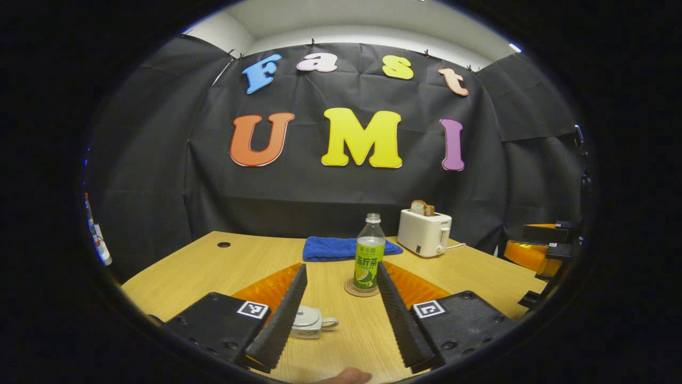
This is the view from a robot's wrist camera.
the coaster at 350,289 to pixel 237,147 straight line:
75.9 cm
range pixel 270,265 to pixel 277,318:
42.5 cm
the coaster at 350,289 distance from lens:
33.3 cm
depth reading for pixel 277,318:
6.3 cm
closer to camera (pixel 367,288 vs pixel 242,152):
Pixel 367,288
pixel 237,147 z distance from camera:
64.5 cm
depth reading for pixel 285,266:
43.3 cm
